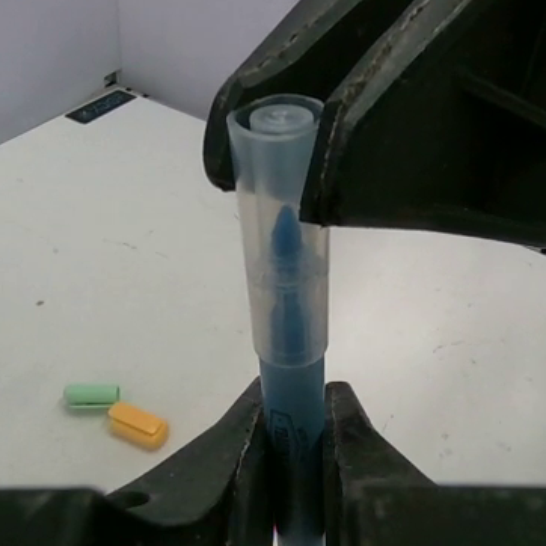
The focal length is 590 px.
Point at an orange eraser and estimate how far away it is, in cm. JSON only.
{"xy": [138, 426], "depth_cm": 44.3}
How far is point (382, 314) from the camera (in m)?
0.600
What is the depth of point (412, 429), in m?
0.506
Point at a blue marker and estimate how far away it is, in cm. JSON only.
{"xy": [284, 314], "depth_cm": 9.2}
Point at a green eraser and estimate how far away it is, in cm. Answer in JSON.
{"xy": [89, 394], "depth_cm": 45.5}
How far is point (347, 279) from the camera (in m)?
0.629
